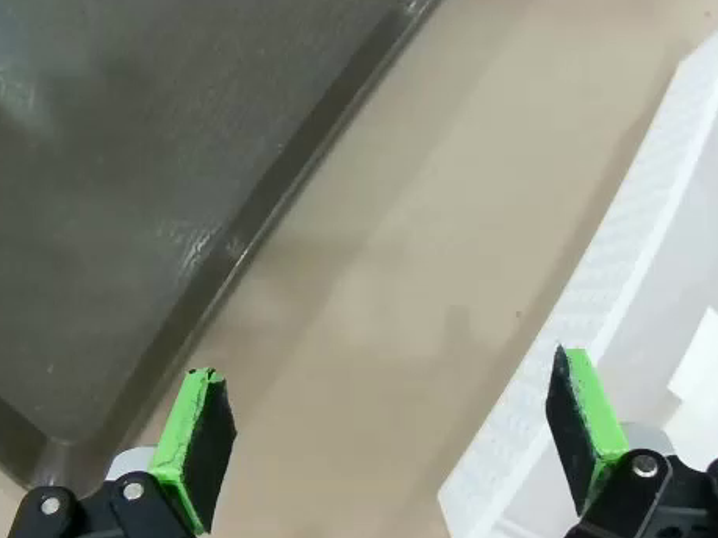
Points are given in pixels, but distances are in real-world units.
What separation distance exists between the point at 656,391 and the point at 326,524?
0.178m

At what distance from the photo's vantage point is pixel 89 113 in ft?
0.774

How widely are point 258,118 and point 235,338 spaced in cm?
9.8

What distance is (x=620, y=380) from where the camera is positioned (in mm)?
261

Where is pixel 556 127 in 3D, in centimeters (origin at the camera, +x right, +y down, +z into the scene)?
(9.7, -6.9, 26.3)

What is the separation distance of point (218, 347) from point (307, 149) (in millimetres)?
96

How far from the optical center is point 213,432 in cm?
12.2

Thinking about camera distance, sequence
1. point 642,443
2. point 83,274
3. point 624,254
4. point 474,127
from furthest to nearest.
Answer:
point 474,127 > point 83,274 > point 624,254 > point 642,443

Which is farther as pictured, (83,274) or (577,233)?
(577,233)

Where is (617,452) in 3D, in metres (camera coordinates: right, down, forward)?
(0.047, 0.034, 0.093)

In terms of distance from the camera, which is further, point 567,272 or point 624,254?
point 567,272

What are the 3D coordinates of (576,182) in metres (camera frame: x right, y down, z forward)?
(0.106, -0.042, 0.262)

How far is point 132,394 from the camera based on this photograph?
0.236 meters

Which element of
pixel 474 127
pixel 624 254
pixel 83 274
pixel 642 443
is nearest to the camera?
pixel 642 443

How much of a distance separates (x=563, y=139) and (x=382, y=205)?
0.320 ft

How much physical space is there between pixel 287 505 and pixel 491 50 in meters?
0.238

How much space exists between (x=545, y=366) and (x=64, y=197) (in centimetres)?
22.4

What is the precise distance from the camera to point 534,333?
10.13 inches

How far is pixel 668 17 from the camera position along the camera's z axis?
27.4 cm

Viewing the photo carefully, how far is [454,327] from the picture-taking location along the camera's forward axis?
0.253 meters

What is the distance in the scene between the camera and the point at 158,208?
0.239 m

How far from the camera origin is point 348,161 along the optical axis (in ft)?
0.827

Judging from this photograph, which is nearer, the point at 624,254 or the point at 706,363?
the point at 624,254
